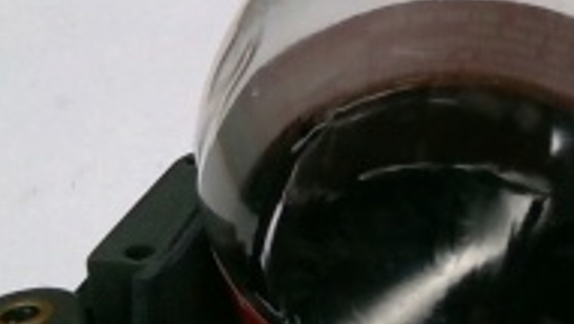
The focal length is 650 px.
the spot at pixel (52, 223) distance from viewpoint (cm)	26.7
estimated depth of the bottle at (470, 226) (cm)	6.4
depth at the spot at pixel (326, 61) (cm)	7.0
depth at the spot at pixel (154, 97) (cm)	30.9
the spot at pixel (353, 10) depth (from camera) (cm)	6.9
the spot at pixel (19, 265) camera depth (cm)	25.5
